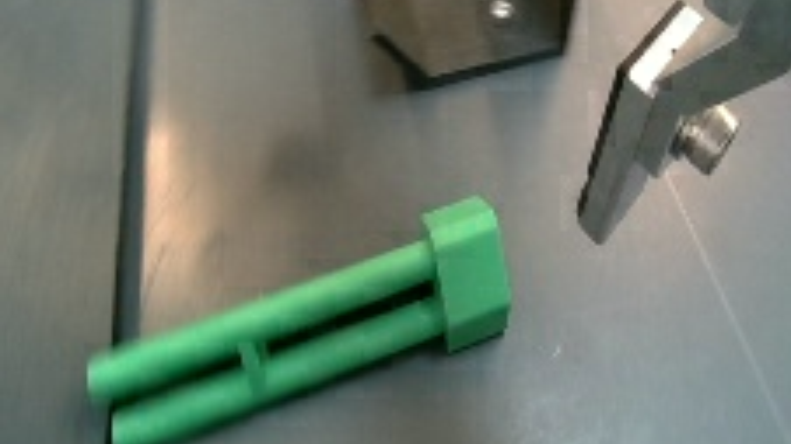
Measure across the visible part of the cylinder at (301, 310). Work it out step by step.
True size ≈ 12.3 cm
Endpoints: (87, 385), (431, 265)
Size in the image = √((431 − 87)² + (385 − 265)²) = 364 px
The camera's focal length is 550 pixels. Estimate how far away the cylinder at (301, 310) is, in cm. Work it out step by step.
Distance = focal length × true size ÷ size in the image = 550 × 12.3 ÷ 364 = 18.6 cm
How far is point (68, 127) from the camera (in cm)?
23.7
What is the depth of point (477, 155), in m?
0.268
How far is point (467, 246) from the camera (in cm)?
20.4
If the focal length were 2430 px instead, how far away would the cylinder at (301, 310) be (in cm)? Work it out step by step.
Distance = focal length × true size ÷ size in the image = 2430 × 12.3 ÷ 364 = 82.1 cm
